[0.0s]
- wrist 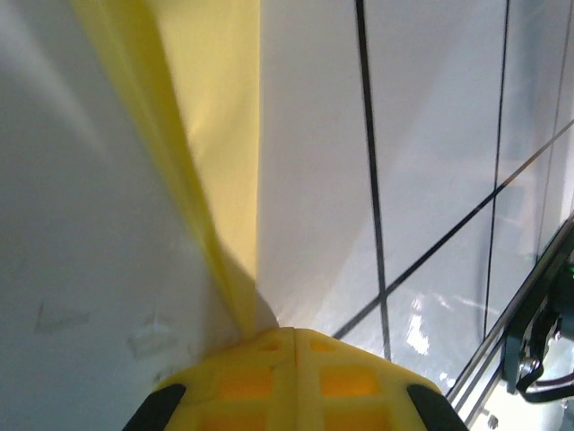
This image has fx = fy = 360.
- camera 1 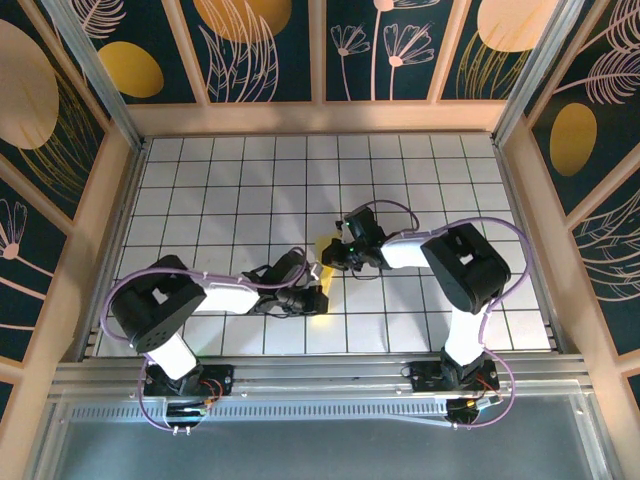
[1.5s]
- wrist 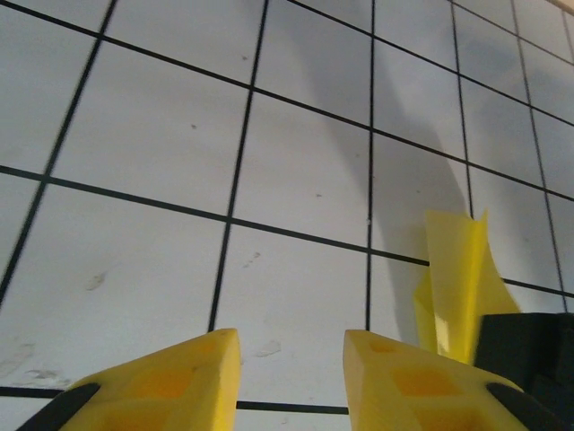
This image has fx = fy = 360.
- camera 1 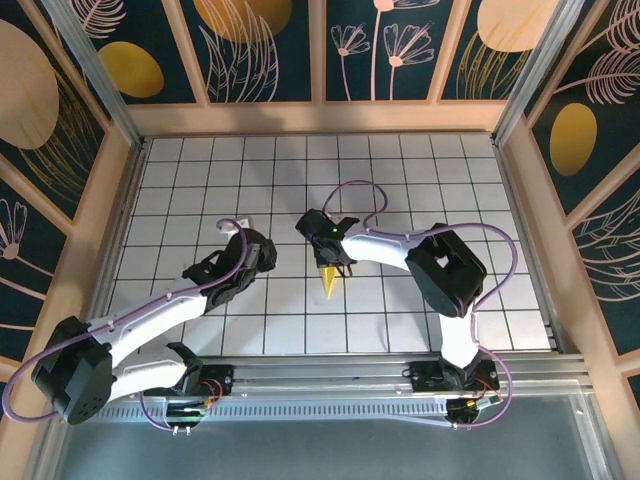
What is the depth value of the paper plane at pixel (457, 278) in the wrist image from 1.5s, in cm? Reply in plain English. About 25.8 cm from the camera.
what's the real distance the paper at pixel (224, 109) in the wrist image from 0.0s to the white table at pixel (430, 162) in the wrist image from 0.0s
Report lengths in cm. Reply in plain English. 8.8 cm
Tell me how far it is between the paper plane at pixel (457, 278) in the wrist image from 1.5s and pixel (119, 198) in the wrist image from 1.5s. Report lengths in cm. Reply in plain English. Somewhere around 23.3 cm.
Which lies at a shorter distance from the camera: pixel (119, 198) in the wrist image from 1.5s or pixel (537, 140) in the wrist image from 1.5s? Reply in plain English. Should be pixel (119, 198) in the wrist image from 1.5s.
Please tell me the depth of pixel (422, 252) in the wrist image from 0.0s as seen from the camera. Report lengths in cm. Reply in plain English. 13.8 cm or so.
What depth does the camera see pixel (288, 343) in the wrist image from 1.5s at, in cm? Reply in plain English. Approximately 20.6 cm.
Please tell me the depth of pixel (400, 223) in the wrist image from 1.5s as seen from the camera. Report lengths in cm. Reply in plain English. 26.3 cm, roughly.
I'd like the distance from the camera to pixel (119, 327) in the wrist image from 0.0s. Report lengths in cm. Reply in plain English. Looks like 6.3 cm.
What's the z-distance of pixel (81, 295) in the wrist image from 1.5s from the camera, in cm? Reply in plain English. Looks like 17.5 cm.
